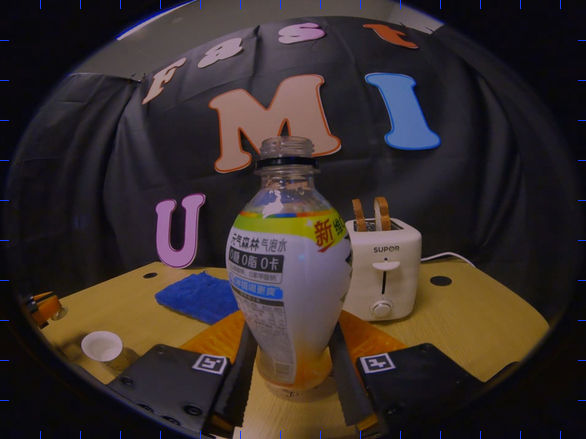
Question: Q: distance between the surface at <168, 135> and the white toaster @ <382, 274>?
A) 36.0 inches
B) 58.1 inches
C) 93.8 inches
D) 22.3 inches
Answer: A) 36.0 inches

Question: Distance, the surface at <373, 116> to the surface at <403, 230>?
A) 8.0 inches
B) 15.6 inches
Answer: B) 15.6 inches

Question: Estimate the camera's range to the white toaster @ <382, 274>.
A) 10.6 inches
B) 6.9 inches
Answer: A) 10.6 inches

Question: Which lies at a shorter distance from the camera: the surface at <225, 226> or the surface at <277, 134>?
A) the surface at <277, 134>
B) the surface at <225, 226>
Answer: A) the surface at <277, 134>

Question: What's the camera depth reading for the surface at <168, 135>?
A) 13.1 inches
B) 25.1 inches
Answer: B) 25.1 inches

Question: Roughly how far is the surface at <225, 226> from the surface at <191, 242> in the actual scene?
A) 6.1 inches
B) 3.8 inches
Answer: A) 6.1 inches

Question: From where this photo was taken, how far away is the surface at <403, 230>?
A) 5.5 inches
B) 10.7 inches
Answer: B) 10.7 inches

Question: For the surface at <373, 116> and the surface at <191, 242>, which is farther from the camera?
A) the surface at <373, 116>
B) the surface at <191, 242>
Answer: B) the surface at <191, 242>

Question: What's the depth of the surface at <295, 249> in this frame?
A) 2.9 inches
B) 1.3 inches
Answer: A) 2.9 inches

